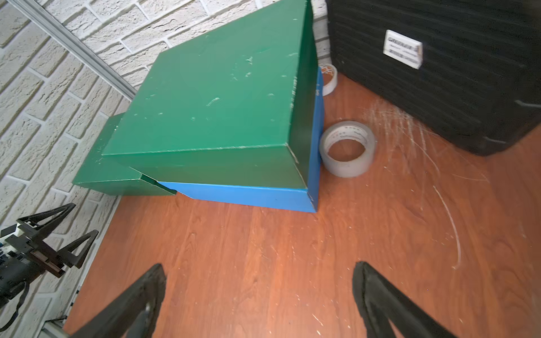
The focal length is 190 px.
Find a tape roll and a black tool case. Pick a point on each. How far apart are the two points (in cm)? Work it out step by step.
Tape roll: at (354, 130), depth ≈ 38.3 cm
Black tool case: at (472, 92), depth ≈ 24.3 cm
Offset across the image ≈ 8.8 cm
Depth offset = 38.3 − 24.3 = 14.0 cm
Straight-line distance = √(offset across the image² + depth offset²) = √(8.8² + 14.0²) = 16.5 cm
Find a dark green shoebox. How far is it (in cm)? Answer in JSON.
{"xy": [102, 175], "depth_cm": 55.6}
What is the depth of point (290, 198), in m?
0.33
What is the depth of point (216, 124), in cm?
23.9
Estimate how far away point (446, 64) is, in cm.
25.1
